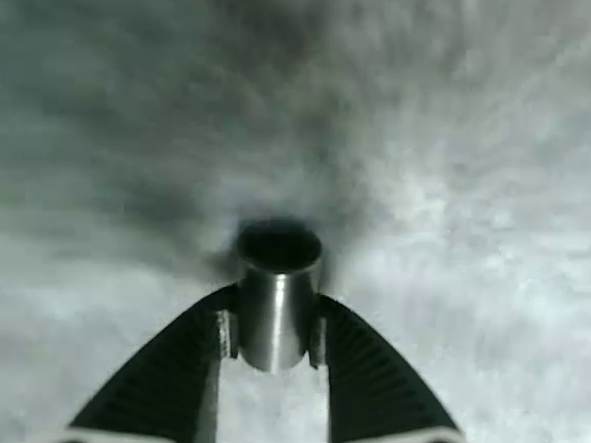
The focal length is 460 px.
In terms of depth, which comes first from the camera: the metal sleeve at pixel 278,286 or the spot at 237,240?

That would be the metal sleeve at pixel 278,286.

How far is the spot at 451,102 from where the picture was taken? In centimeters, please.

Approximately 10.9cm.

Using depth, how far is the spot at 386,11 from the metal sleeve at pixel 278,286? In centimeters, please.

About 6.6cm apart.

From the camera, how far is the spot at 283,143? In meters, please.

0.116m, roughly.

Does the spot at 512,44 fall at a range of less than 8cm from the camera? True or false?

False.

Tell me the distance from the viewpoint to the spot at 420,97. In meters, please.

Roughly 0.109m.

